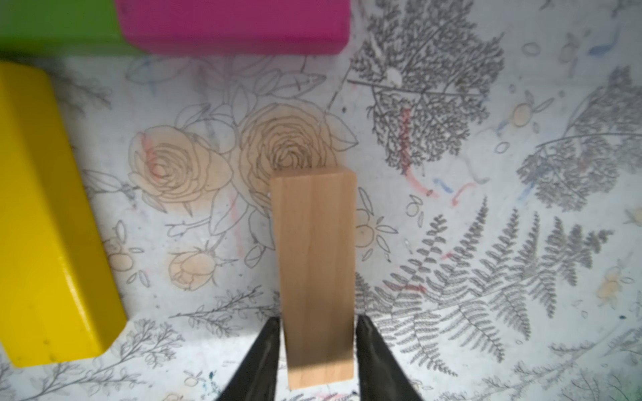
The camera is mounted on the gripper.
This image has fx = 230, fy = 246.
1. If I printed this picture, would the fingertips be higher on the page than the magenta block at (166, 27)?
No.
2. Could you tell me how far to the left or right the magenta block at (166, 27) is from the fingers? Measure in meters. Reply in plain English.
The lateral move that lines the hand up with the magenta block at (166, 27) is 0.040 m to the left.
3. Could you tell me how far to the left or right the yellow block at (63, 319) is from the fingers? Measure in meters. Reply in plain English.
The lateral move that lines the hand up with the yellow block at (63, 319) is 0.088 m to the left.
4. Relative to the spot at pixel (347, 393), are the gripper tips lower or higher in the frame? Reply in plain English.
The gripper tips are higher in the frame.
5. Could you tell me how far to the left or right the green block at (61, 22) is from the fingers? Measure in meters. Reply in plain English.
The lateral move that lines the hand up with the green block at (61, 22) is 0.063 m to the left.
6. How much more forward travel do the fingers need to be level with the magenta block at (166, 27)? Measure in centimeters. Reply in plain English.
The forward distance from the fingertips along the gripper's axis to the magenta block at (166, 27) is 0.7 cm.
